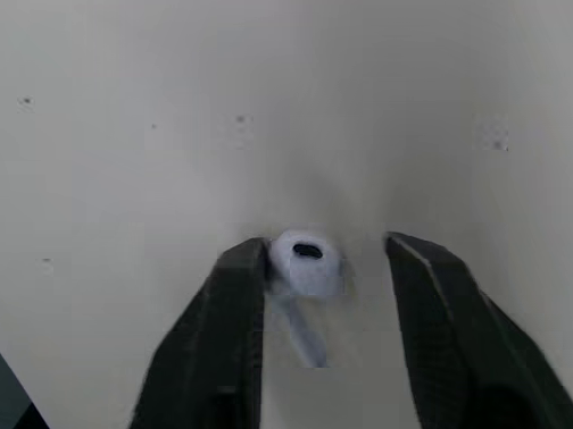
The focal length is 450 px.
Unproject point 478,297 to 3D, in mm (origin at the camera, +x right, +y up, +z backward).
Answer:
(30, -13, -68)

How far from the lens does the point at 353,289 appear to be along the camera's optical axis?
10.3 cm

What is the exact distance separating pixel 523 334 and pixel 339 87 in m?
0.059

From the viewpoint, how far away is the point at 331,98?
0.309 feet

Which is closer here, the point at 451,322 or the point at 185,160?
the point at 451,322

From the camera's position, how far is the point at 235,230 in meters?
0.101

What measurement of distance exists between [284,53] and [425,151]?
0.037 m

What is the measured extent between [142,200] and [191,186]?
0.012 m

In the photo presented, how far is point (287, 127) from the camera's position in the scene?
9.6 centimetres

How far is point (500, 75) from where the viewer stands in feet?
0.307

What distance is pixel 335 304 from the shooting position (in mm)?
104

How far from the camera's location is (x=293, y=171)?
0.098m

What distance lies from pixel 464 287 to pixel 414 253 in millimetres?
13

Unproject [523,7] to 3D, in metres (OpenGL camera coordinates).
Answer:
(0.050, 0.044, -0.090)

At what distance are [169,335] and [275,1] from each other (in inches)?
2.68

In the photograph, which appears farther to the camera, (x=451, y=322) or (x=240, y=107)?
(x=240, y=107)

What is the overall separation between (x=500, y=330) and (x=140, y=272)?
0.077 m

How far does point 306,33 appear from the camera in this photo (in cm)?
9.1

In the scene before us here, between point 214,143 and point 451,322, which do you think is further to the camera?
point 214,143

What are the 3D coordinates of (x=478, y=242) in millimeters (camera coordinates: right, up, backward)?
(44, -6, -101)

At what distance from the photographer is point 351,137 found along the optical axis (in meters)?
0.096
